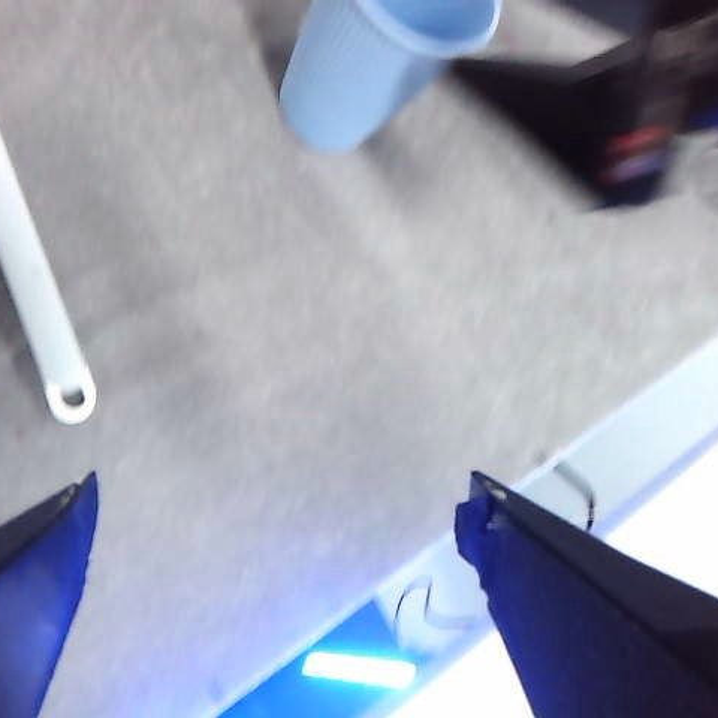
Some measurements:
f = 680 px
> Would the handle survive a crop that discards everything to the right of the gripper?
yes
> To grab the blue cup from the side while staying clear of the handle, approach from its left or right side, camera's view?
right
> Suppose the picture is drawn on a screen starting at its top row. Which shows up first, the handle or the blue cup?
the blue cup
